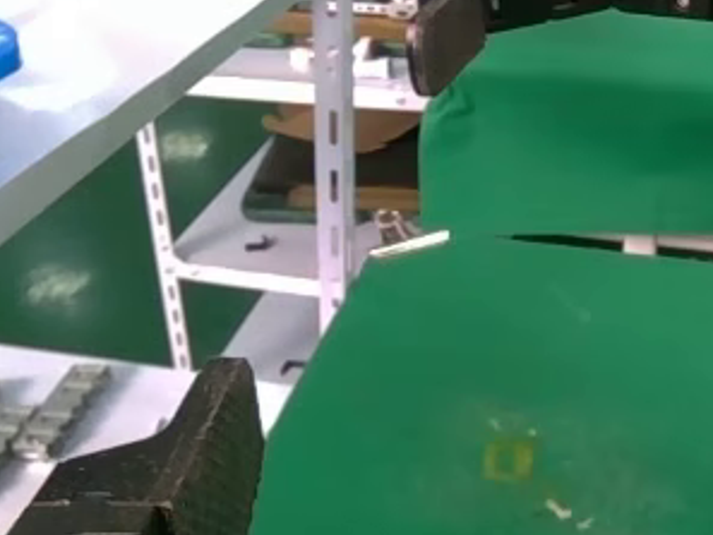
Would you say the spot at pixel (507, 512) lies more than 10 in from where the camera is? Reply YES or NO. YES
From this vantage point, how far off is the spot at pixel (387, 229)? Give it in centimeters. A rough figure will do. 161 cm
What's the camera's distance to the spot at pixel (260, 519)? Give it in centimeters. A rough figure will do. 64 cm
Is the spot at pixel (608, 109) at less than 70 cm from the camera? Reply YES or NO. NO
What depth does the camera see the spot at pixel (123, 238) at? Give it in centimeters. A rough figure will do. 254 cm
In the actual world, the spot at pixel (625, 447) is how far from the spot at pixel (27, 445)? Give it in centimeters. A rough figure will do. 48 cm
